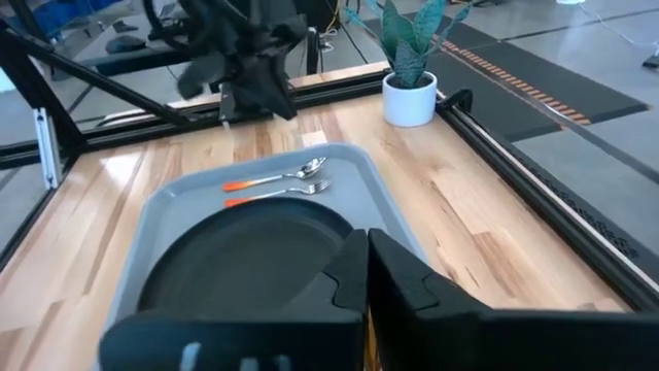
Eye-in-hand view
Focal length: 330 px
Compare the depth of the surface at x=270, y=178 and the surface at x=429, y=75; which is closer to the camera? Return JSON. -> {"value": "surface at x=270, y=178"}
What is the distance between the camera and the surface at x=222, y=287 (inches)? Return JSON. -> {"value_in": 15.1}
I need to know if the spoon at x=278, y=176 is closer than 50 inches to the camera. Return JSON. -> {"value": true}
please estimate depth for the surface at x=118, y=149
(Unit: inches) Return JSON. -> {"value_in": 27.0}
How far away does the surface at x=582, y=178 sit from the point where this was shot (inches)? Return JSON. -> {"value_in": 71.4}
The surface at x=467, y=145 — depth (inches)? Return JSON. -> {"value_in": 22.2}
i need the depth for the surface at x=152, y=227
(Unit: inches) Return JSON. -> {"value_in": 18.5}
